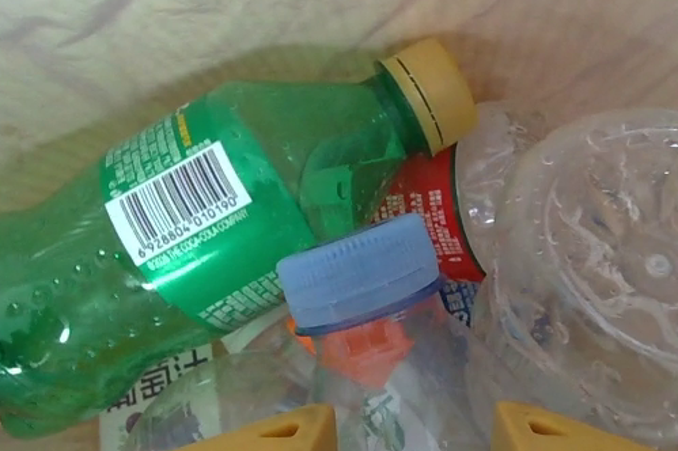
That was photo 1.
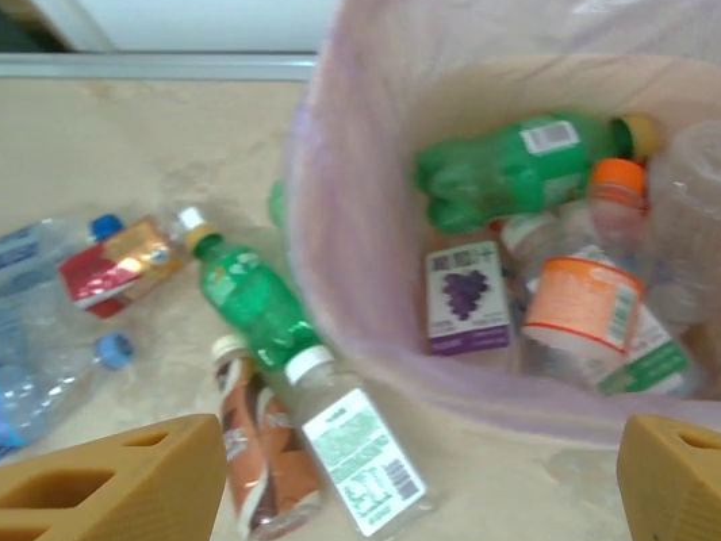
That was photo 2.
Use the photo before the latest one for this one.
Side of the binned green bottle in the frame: left.
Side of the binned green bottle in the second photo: right.
